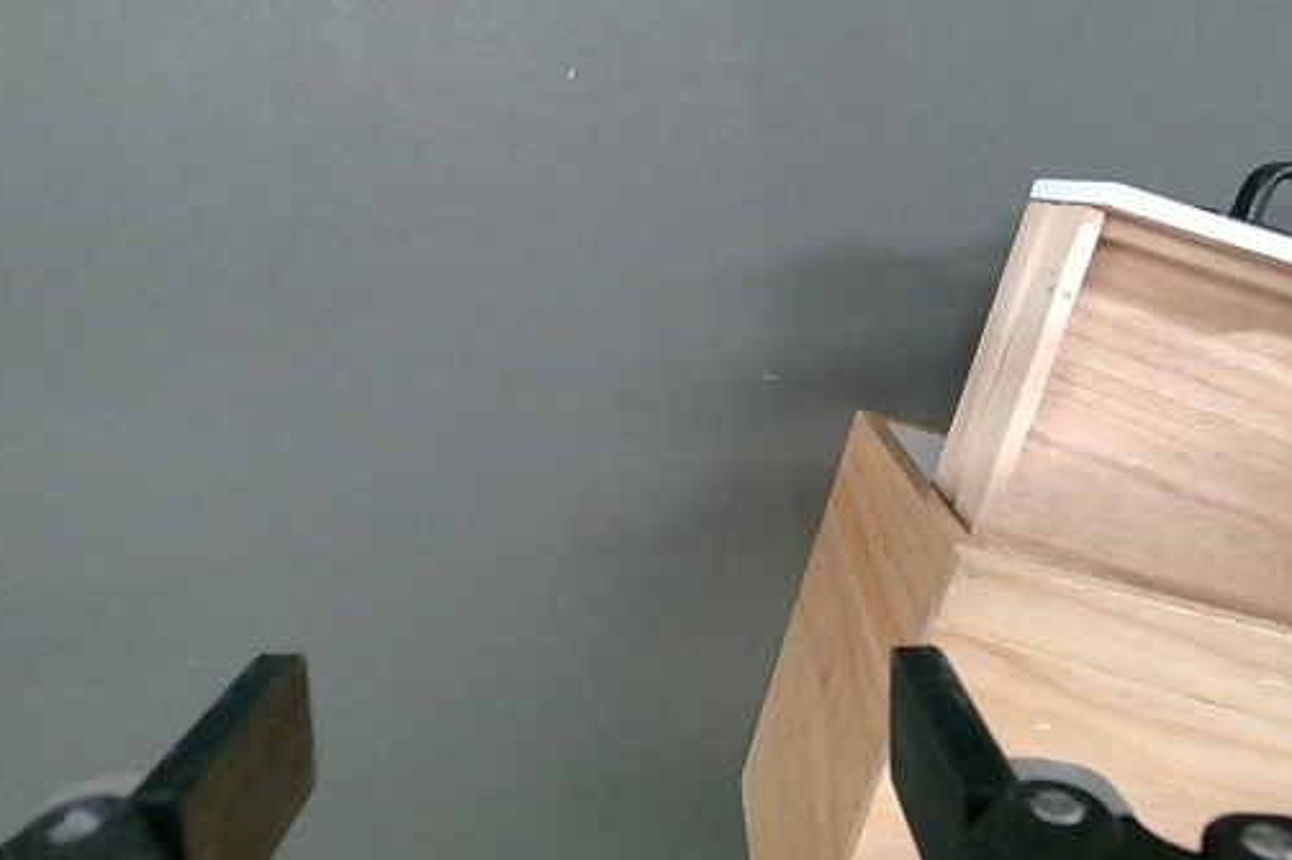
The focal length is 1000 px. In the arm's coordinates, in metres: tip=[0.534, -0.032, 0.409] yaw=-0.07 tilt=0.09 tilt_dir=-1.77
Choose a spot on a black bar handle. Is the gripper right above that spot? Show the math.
Black bar handle: pixel (1280, 173)
Where the gripper would land: (658, 319)
Offset right in the image ≈ 0.264 m
Offset up in the image ≈ 0.081 m
Image right, in the arm's axes = (cos(yaw), sin(yaw)) = (cos(-0.07), sin(-0.07)) = (0.998, -0.070)
Image up, in the arm's axes = (-sin(yaw), cos(yaw)) = (0.070, 0.998)
Move = offset right · image right + offset up · image up = 0.264 · (0.998, -0.070) + 0.081 · (0.070, 0.998) = (0.269, 0.062) m
New position = tip + move = (0.534, -0.032) + (0.269, 0.062) = (0.803, 0.030) m
Distance to move = √(0.269² + 0.062²) = 0.276 m
Lined up (within 0.02 m)? 0.276 ≥ 0.02, so no
